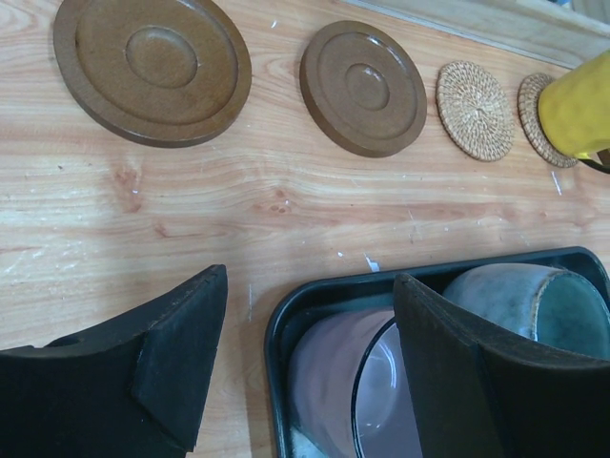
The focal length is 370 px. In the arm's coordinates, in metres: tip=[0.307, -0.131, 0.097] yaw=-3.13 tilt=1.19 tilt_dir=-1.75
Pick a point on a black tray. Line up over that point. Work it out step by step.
Black tray: at (318, 300)
Where the gripper would land: (251, 297)
Gap right in the image ≈ 0.042 m
Gap up in the image ≈ 0.001 m
Image right, in the arm's axes = (cos(yaw), sin(yaw)) = (cos(-3.13), sin(-3.13)) = (-1.000, -0.012)
Image up, in the arm's axes = (-sin(yaw), cos(yaw)) = (0.012, -1.000)
Move = gap right × image right + gap up × image up = 0.042 × (-1.000, -0.012) + 0.001 × (0.012, -1.000) = (-0.042, -0.002) m
New position = tip + move = (0.307, -0.131) + (-0.042, -0.002) = (0.265, -0.133) m
Distance to move = √((-0.042)² + (-0.002)²) = 0.042 m
Lined up already (within 0.02 m)? 0.042 ≥ 0.02, so no
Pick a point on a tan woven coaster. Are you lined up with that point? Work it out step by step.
Tan woven coaster: at (475, 114)
Where the gripper would land: (251, 297)
Gap right in the image ≈ 0.195 m
Gap up in the image ≈ 0.176 m
Image right, in the arm's axes = (cos(yaw), sin(yaw)) = (cos(-3.13), sin(-3.13)) = (-1.000, -0.012)
Image up, in the arm's axes = (-sin(yaw), cos(yaw)) = (0.012, -1.000)
Move = gap right × image right + gap up × image up = 0.195 × (-1.000, -0.012) + 0.176 × (0.012, -1.000) = (-0.193, -0.178) m
New position = tip + move = (0.307, -0.131) + (-0.193, -0.178) = (0.114, -0.309) m
Distance to move = √((-0.193)² + (-0.178)²) = 0.263 m
Lined up (within 0.02 m)? 0.263 ≥ 0.02, so no
